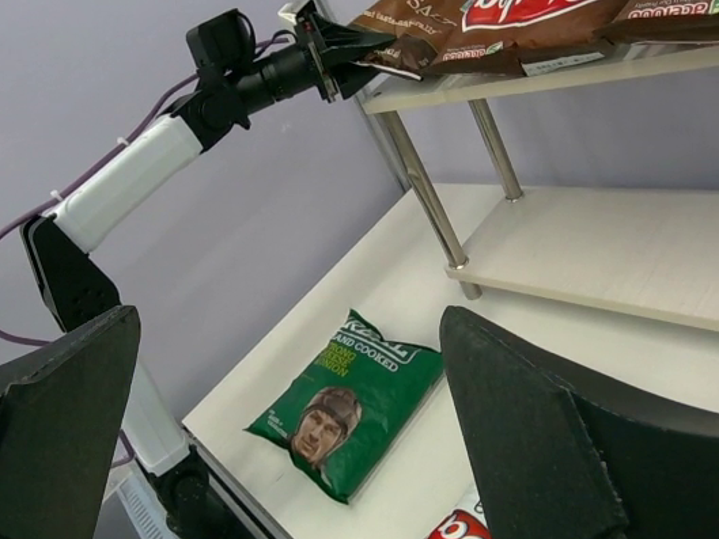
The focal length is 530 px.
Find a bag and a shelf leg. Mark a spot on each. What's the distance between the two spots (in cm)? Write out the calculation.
Bag: at (344, 410), depth ≈ 67.9 cm
Shelf leg: at (422, 186), depth ≈ 71.0 cm
Difference in the image plane ≈ 30.9 cm
Depth difference = 71.0 − 67.9 = 3.1 cm
Distance = √(difference in the image plane² + depth difference²) = √(30.9² + 3.1²) = 31.1 cm
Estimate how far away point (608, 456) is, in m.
0.070
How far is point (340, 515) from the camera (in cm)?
63.2
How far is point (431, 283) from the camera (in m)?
0.886
